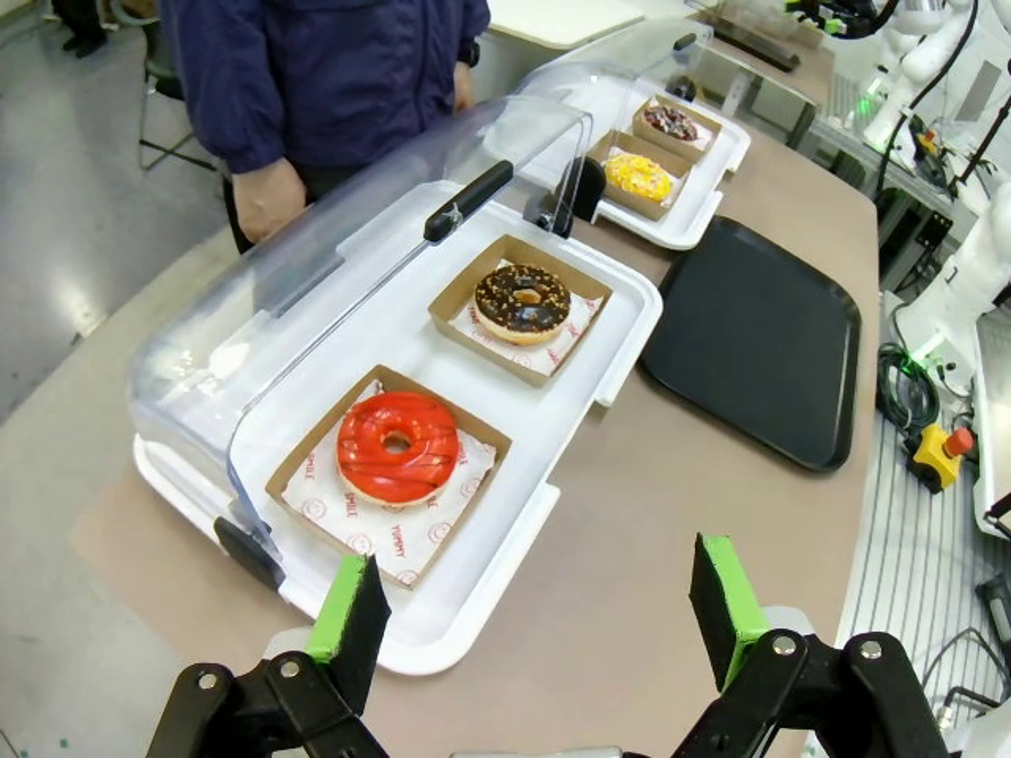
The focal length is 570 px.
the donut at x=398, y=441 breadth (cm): 9.1
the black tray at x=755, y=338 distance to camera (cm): 61.8
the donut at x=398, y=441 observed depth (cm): 43.2
